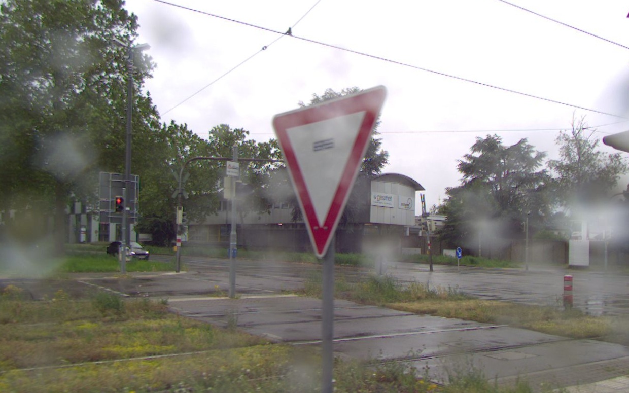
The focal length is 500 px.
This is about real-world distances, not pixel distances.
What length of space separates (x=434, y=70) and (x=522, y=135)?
8092 centimetres

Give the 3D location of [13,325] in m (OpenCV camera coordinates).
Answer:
(-4.56, 1.88, 7.47)

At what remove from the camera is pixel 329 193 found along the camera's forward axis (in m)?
2.23

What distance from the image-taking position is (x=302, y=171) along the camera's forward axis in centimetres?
240

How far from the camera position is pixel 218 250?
4480 cm

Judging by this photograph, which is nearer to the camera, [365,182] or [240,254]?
[365,182]

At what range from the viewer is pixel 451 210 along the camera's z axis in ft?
163

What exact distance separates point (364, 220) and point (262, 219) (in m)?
0.53

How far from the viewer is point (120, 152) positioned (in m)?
31.6

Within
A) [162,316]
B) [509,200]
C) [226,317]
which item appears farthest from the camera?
[509,200]

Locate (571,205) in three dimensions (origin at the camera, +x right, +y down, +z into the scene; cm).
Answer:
(2395, 79, 4641)

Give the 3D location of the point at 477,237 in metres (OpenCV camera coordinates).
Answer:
(15.85, 3.83, 48.41)

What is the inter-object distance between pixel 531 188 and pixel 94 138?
2432 inches

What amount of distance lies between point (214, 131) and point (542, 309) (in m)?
48.1

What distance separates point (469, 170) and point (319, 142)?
78.8 metres

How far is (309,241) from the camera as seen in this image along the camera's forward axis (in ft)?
7.77

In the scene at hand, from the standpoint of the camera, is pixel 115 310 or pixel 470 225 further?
pixel 470 225

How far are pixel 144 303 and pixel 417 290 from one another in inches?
277

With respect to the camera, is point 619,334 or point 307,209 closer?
point 307,209

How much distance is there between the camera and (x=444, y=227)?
49.9 m

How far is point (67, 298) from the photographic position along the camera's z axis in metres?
9.43

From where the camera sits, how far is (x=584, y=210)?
45.5 meters

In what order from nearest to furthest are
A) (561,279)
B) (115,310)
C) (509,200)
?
(115,310), (561,279), (509,200)
